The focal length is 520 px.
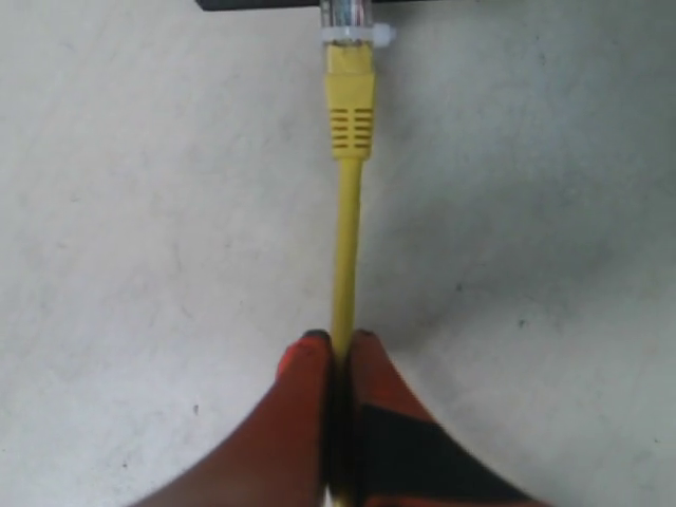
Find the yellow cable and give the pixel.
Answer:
(348, 243)

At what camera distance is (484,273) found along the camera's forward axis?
0.446 ft

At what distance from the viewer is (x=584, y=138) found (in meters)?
0.13

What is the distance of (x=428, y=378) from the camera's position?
0.14m

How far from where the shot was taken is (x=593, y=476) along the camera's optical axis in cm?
13.8

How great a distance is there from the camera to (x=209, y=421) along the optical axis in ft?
0.46

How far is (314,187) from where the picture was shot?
5.37 inches

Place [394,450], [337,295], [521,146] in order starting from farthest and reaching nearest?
[521,146], [337,295], [394,450]

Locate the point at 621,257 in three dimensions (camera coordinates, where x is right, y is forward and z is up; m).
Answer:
(0.073, 0.135, -0.007)

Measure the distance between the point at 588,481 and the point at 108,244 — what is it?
0.14m

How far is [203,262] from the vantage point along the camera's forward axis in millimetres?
138

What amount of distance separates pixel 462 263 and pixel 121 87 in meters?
0.10

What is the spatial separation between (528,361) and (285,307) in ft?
0.21

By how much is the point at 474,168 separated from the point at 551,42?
3.7 cm

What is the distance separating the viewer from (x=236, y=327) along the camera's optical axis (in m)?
0.14

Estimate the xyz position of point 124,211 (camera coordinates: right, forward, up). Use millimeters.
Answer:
(-56, 138, 5)

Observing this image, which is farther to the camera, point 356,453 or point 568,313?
point 568,313

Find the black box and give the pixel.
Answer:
(265, 5)
